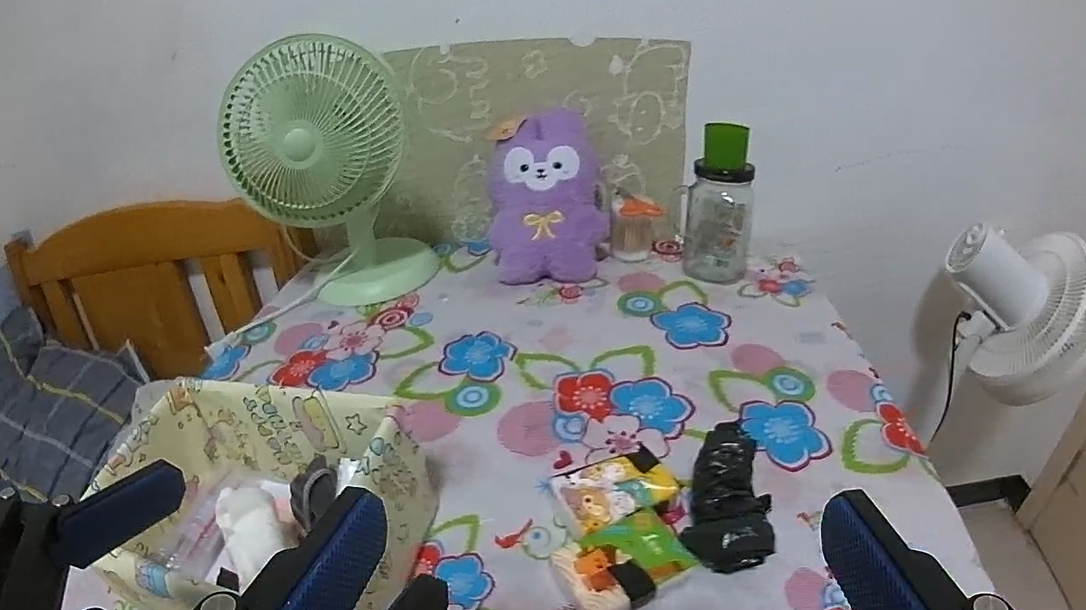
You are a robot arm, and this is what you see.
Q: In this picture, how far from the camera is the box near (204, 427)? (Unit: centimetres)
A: 31.3 centimetres.
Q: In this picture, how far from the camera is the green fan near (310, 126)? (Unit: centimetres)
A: 43.5 centimetres.
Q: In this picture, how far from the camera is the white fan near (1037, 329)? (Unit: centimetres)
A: 56.4 centimetres.
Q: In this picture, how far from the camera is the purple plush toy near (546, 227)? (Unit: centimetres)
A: 59.8 centimetres.
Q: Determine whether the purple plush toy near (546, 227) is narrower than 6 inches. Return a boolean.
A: True
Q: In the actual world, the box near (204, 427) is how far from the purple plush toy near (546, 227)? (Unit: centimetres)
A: 41.5 centimetres.
